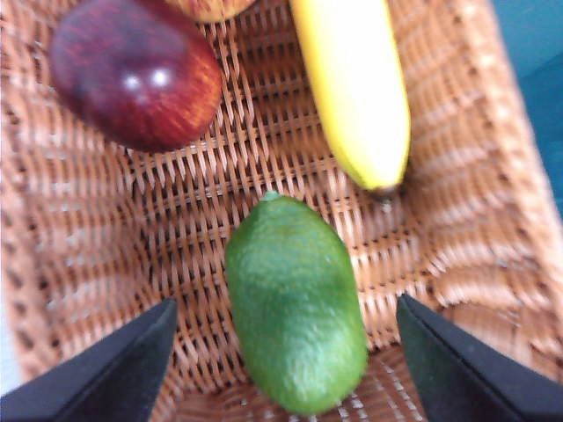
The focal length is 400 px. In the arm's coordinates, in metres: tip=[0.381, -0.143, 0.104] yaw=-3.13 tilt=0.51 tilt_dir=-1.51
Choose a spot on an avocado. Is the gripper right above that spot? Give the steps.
Avocado: pixel (295, 302)
Where the gripper would land: (292, 303)
Error right in the image: about 0.001 m
Error up in the image: about 0.001 m
Image right, in the arm's axes = (cos(yaw), sin(yaw)) = (cos(-3.13), sin(-3.13)) = (-1.000, -0.012)
Image up, in the arm's axes = (-sin(yaw), cos(yaw)) = (0.012, -1.000)
Move = error right * image right + error up * image up = 0.001 * (-1.000, -0.012) + 0.001 * (0.012, -1.000) = (-0.001, -0.001) m
Target = tip + move = (0.381, -0.143) + (-0.001, -0.001) = (0.380, -0.144) m
Length of the move = sqrt((-0.001)^2 + (-0.001)^2) = 0.001 m
Lined up (within 0.02 m)? 0.001 < 0.02, so yes
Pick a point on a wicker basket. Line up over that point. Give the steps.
Wicker basket: pixel (456, 220)
Where the gripper would land: (292, 303)
Error right in the image: about 0.070 m
Error up in the image: about 0.033 m
Image right, in the arm's axes = (cos(yaw), sin(yaw)) = (cos(-3.13), sin(-3.13)) = (-1.000, -0.012)
Image up, in the arm's axes = (-sin(yaw), cos(yaw)) = (0.012, -1.000)
Move = error right * image right + error up * image up = 0.070 * (-1.000, -0.012) + 0.033 * (0.012, -1.000) = (-0.070, -0.034) m
Target = tip + move = (0.381, -0.143) + (-0.070, -0.034) = (0.311, -0.177) m
Length of the move = sqrt((-0.070)^2 + (-0.034)^2) = 0.078 m
Lined up before moving (within 0.02 m)? 0.078 >= 0.02, so no
